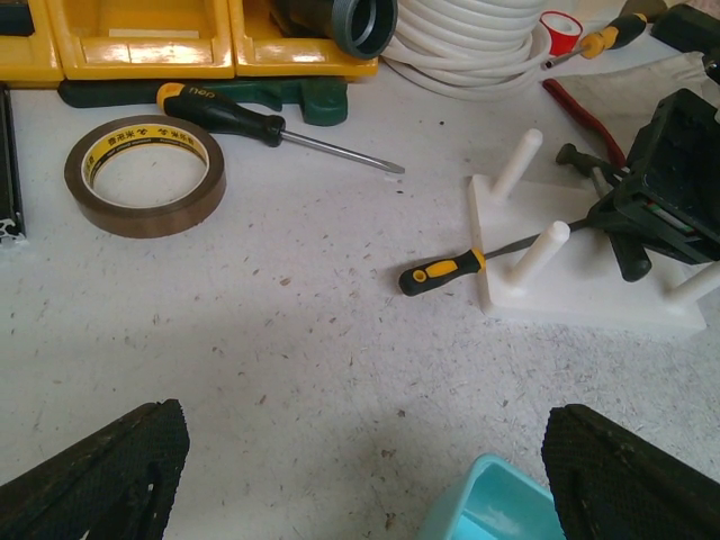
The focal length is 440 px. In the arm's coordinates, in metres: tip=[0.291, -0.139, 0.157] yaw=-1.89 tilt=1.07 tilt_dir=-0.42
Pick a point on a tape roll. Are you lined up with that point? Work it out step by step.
Tape roll: pixel (116, 137)
Going straight down, the gripper lands at: (322, 515)
Gap right in the image ≈ -0.160 m
Gap up in the image ≈ 0.228 m
Image right, in the arm's axes = (cos(yaw), sin(yaw)) = (cos(-1.89), sin(-1.89)) = (-0.314, -0.949)
Image up, in the arm's axes = (-sin(yaw), cos(yaw)) = (0.949, -0.314)
Move = gap right · image right + gap up · image up = -0.160 · (-0.314, -0.949) + 0.228 · (0.949, -0.314) = (0.267, 0.080) m
Target = tip + move = (0.291, -0.139) + (0.267, 0.080) = (0.558, -0.059) m
Length of the move = √(0.267² + 0.080²) = 0.279 m
Lined up (within 0.02 m)? 0.279 ≥ 0.02, so no
